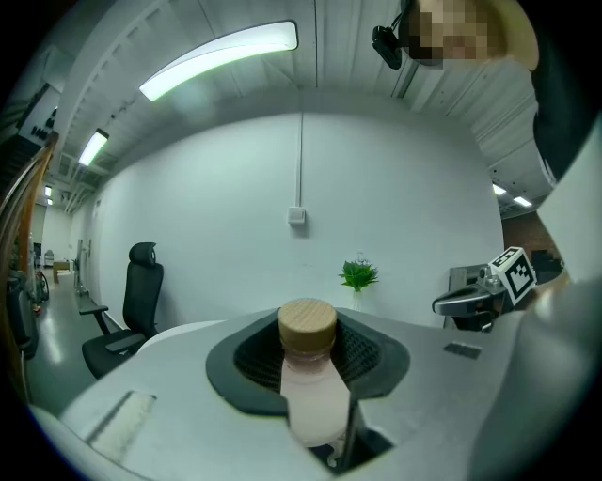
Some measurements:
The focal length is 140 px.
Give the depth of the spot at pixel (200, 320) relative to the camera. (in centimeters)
74.9 centimeters.
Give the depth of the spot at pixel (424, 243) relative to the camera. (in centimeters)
70.8 centimeters.
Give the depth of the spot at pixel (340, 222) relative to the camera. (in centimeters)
75.7 centimeters.
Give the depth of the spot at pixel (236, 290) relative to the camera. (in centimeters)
75.5 centimeters.
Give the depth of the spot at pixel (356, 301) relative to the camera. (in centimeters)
57.5 centimeters.
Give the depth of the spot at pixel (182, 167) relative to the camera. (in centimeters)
88.7 centimeters.
